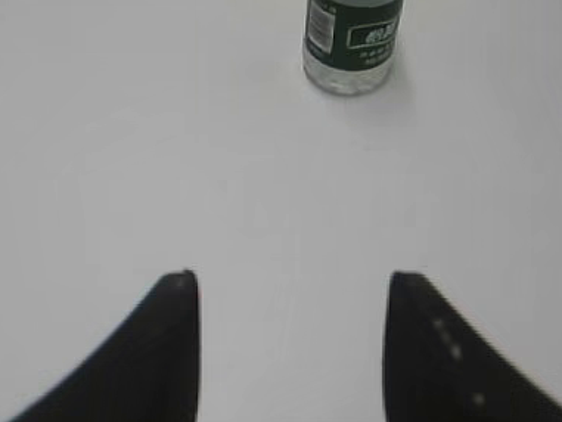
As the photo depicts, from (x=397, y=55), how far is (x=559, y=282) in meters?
0.185

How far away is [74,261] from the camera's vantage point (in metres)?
0.392

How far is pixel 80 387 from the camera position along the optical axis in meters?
0.085

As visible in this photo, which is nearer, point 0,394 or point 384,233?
point 0,394

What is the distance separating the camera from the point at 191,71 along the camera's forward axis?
475 millimetres

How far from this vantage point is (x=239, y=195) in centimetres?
41.9

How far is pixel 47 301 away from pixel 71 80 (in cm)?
15.9

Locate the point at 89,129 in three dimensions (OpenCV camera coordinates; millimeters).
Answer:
(-118, -50, 444)

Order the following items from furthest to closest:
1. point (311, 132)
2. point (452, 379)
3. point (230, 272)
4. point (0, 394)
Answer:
point (311, 132) > point (230, 272) > point (0, 394) > point (452, 379)

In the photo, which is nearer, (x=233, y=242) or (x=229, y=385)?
(x=229, y=385)

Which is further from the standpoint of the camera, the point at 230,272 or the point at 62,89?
the point at 62,89

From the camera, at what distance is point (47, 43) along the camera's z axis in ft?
1.592

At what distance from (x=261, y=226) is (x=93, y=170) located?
0.349 feet

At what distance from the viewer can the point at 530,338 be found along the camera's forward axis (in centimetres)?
37.7

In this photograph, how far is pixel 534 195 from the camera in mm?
427

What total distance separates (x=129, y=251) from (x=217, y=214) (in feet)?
0.172

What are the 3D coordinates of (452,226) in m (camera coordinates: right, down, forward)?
(0.096, 0.008, 0.413)

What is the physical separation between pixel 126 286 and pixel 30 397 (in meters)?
0.068

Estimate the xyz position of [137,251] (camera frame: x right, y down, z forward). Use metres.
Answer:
(-0.077, 0.022, 0.397)

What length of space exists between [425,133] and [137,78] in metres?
0.189

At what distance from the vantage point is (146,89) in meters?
0.464

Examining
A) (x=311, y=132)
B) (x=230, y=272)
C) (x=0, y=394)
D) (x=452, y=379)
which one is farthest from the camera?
(x=311, y=132)

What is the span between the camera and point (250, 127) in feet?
1.472
